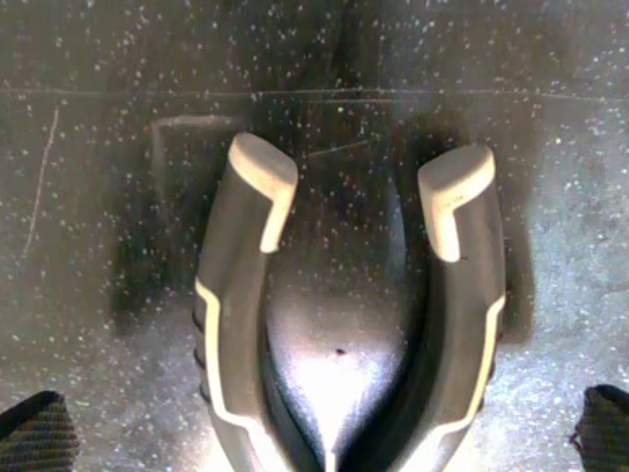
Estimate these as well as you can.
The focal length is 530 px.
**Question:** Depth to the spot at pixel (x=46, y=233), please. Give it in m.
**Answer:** 0.101 metres.

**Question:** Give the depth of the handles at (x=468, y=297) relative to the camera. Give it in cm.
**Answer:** 9.2 centimetres.

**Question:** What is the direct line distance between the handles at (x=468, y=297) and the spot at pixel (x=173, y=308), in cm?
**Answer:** 5.8 centimetres.

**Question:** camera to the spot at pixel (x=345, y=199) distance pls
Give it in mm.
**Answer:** 101 millimetres.

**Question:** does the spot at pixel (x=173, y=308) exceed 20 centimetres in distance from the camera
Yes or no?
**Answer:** No.

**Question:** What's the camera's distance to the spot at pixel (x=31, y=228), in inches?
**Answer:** 4.0 inches.

